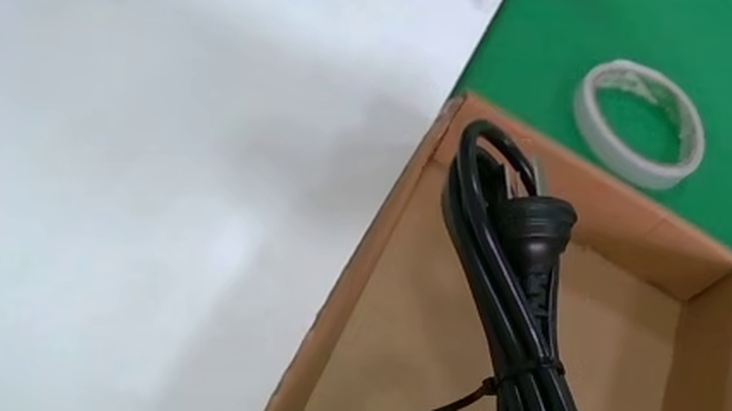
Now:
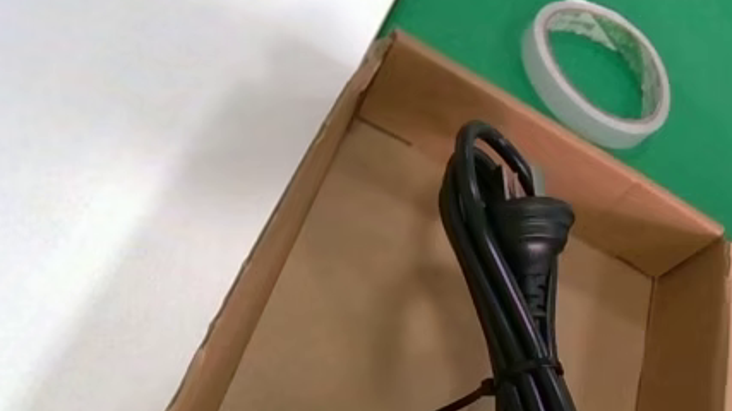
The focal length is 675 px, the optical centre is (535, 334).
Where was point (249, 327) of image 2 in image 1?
[341, 324]
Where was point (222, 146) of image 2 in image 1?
[325, 182]
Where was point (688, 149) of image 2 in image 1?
[720, 191]
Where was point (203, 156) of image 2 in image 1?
[311, 190]
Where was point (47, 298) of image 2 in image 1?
[194, 294]
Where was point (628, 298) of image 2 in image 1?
[658, 319]
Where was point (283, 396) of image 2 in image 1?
[365, 380]
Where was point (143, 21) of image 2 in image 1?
[271, 85]
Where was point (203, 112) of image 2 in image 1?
[312, 155]
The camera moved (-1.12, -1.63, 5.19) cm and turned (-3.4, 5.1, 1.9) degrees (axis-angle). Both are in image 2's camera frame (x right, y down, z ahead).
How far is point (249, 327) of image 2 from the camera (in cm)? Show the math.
In image 1: (341, 324)
Lens distortion: small
With the camera's turn undone = (341, 324) rotated by (3.4, -5.1, -1.9) degrees = (273, 291)
Disparity in y = 291 - 327 = -36 px
Pixels from centre = 291 - 334 = -43 px
Depth = (focal length · move down - pixels from centre · move ahead) / disparity = (675 · (-1.63) - (-43) · 5.19) / (-36) = (-1100.25 - (-223.17)) / (-36) = -877.08 / (-36) = 24.4 cm
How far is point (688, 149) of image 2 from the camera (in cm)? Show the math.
In image 1: (720, 191)
Lens distortion: small
With the camera's turn undone = (720, 191) rotated by (3.4, -5.1, -1.9) degrees = (654, 147)
Disparity in x = 654 - 688 = -34 px
Pixels from centre = 654 - 535 = 119 px
Depth = (focal length · move right - pixels from centre · move ahead) / disparity = (675 · (-1.12) - 119 · 5.19) / (-34) = (-756 - 617.61) / (-34) = -1373.61 / (-34) = 40.4 cm
